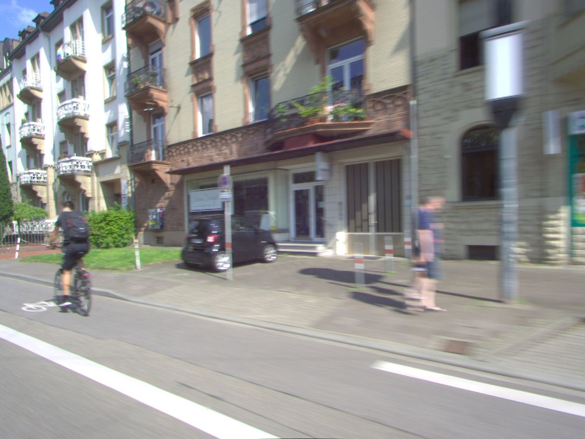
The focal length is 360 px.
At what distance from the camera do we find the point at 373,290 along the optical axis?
276 inches

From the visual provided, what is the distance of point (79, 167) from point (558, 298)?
2520 centimetres

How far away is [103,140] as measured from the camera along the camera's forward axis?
23.4 metres

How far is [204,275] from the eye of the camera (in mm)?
9550

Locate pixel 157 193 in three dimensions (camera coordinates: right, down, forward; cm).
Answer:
(-723, -131, 1947)

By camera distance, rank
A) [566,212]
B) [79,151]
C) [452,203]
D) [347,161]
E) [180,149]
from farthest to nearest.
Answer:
1. [79,151]
2. [180,149]
3. [347,161]
4. [452,203]
5. [566,212]

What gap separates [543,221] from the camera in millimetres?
8741

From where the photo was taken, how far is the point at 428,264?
17.7 feet

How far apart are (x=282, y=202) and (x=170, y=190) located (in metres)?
7.35

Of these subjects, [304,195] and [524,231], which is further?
[304,195]

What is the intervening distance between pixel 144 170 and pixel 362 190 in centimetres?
1308

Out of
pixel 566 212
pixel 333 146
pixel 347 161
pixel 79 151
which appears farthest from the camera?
pixel 79 151

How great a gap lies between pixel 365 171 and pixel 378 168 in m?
0.51

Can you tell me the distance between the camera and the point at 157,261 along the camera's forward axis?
11.8 meters

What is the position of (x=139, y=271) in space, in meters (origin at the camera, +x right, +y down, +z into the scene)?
(-4.51, 1.46, 10.65)

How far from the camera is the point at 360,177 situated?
39.9ft

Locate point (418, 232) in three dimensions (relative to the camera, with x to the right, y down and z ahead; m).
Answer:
(1.94, 0.20, 5.47)

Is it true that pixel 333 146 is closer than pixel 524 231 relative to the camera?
No

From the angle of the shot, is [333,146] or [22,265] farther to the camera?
[22,265]

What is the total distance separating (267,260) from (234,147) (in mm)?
6243

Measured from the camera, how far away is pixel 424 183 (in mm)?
10562

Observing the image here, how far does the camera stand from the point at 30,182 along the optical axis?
92.1 ft

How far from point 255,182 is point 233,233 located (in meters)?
8.24
